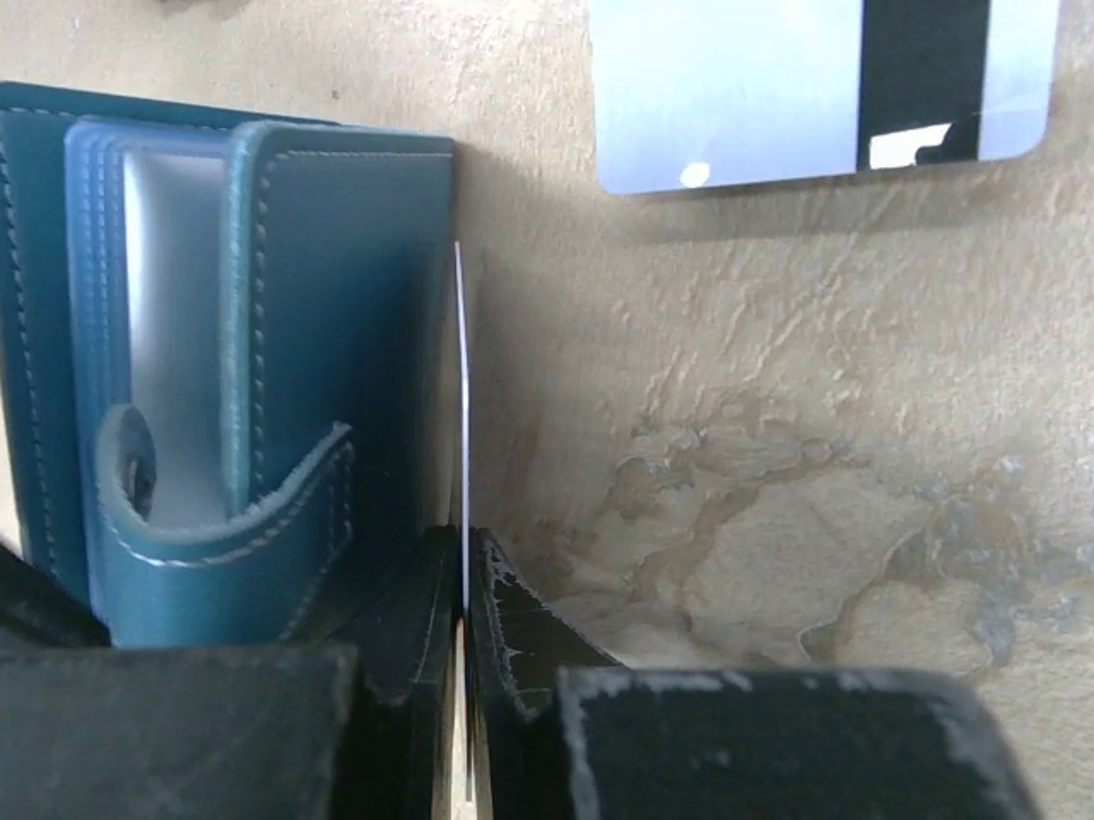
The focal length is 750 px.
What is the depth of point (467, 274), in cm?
14.9
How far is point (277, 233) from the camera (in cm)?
8.6
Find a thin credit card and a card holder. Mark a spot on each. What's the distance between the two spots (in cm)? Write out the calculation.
Thin credit card: pixel (770, 89), depth ≈ 9.5 cm
Card holder: pixel (200, 542), depth ≈ 7.8 cm
Difference in the image plane ≈ 8.7 cm
Depth difference = 9.5 − 7.8 = 1.7 cm
Straight-line distance = √(difference in the image plane² + depth difference²) = √(8.7² + 1.7²) = 8.9 cm
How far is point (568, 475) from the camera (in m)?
0.147
